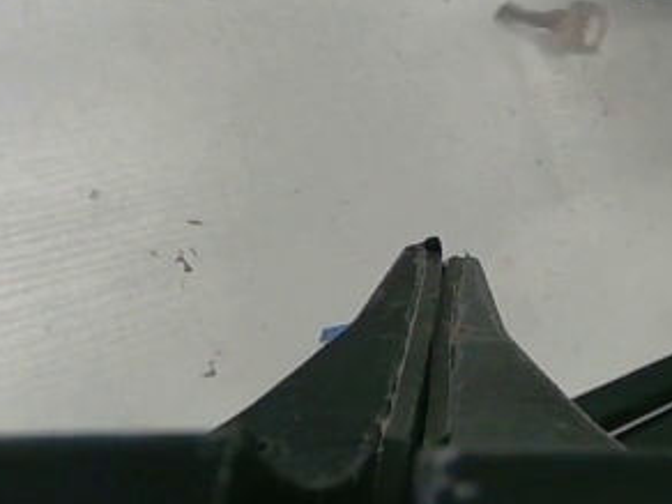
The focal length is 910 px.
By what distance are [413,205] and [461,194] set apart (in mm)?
24

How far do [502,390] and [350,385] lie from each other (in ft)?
0.05

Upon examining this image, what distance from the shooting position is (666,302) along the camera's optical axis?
0.43 metres

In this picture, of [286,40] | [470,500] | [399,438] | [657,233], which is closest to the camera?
[470,500]

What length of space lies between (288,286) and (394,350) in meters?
0.28

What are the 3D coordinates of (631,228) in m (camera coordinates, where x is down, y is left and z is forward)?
(-0.011, -0.144, 0.427)

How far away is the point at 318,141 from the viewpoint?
1.276 ft

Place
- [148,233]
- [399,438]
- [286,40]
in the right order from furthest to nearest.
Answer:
[286,40] > [148,233] > [399,438]

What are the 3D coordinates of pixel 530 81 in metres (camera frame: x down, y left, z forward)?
(-0.082, -0.093, 0.424)

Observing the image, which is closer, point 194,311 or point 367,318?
point 367,318

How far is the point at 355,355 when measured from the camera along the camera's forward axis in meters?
0.10

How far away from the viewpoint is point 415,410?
87mm

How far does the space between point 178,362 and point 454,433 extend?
29.1 cm

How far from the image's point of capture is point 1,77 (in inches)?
14.07

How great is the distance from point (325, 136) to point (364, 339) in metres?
0.29

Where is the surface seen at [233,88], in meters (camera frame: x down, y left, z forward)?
(-0.068, 0.042, 0.382)

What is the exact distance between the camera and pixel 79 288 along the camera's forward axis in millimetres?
354

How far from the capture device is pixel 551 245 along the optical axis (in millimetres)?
413

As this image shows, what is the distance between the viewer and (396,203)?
0.40 metres

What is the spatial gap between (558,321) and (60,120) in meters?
0.23

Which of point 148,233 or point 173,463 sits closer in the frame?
point 173,463

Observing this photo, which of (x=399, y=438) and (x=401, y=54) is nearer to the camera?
(x=399, y=438)

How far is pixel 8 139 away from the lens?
1.163 feet
